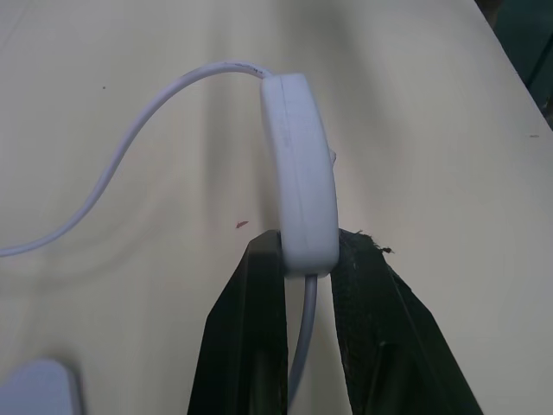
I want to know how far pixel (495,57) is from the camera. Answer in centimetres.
It's 21 centimetres away.

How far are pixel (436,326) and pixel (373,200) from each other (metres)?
Estimated: 0.11 metres.

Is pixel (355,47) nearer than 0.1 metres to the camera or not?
no

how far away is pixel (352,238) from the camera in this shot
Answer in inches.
It's 3 inches away.

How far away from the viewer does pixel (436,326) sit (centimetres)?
It's 6 centimetres away.

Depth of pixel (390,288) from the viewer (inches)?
Depth: 3 inches.

